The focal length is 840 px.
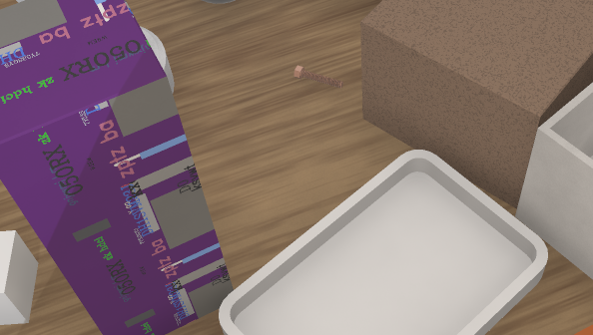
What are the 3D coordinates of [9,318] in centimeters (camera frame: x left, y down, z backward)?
(16.2, 8.5, -47.9)

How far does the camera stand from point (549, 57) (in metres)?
0.449

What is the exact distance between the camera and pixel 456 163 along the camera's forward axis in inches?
20.10

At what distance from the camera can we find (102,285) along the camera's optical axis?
16.07 inches

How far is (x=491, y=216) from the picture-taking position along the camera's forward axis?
48.6cm

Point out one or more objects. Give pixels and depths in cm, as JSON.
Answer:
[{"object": "box", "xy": [94, 156], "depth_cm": 33.7}, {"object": "tray", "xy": [384, 288], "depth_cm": 47.6}]

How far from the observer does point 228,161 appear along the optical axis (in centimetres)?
53.9

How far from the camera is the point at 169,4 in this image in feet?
2.050

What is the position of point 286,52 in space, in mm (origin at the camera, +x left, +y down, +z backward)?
(7, -81, -589)

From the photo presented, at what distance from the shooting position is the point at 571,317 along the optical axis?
1.510 feet

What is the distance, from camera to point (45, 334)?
18.91 inches

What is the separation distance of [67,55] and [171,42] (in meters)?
0.275
